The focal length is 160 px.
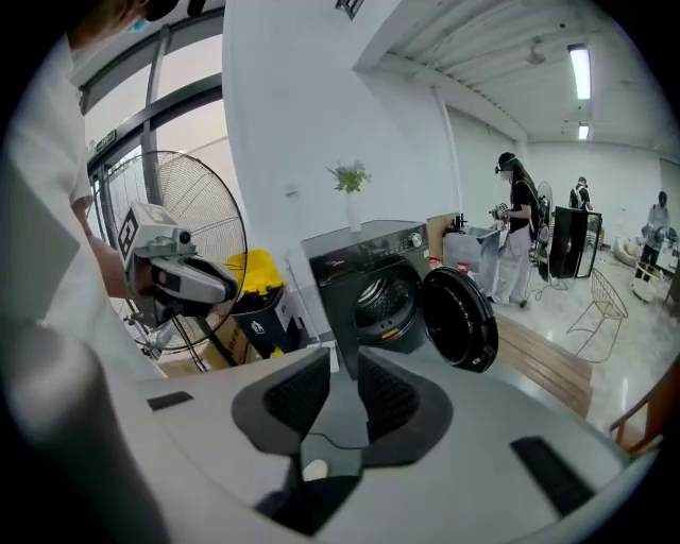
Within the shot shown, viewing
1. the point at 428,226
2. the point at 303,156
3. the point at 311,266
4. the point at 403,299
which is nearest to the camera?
the point at 311,266

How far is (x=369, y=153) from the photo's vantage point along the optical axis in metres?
1.244

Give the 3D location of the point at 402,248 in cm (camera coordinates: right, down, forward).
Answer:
(26.8, -10.7, 70.1)

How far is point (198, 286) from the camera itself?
0.138m

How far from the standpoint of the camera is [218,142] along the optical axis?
1031 mm

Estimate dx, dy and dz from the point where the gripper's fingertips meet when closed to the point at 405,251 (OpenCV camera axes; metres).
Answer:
(0.295, -0.147, 0.606)

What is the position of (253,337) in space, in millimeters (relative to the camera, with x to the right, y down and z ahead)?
(-696, 511, 1102)

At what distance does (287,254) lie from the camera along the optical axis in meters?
1.258

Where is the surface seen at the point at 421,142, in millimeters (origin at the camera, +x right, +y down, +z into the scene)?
(860, -1419, 1384)

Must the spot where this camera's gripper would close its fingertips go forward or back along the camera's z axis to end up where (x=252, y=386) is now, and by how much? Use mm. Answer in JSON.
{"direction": "back", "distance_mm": 53}

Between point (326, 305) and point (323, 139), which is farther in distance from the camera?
point (323, 139)

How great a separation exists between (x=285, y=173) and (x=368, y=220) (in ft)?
2.633

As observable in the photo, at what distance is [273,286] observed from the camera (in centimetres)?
126.7

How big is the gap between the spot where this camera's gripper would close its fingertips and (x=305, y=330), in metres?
1.493

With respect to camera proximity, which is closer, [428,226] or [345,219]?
[345,219]

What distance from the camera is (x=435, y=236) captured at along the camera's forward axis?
1.739 metres

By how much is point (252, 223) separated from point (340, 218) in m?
0.713

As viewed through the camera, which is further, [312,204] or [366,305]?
[312,204]

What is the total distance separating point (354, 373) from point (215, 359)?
35.38 inches

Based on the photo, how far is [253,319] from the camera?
1.022 metres

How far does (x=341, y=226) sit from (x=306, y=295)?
0.649 metres

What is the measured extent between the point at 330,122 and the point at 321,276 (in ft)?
4.401

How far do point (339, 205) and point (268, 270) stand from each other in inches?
31.07

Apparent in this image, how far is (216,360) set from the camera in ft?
2.614

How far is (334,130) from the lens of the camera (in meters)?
1.088

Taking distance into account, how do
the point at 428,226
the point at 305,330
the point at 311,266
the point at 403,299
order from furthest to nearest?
the point at 428,226 → the point at 305,330 → the point at 403,299 → the point at 311,266

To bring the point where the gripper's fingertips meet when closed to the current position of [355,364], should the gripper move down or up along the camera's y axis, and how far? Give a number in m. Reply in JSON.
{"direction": "down", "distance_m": 0.498}
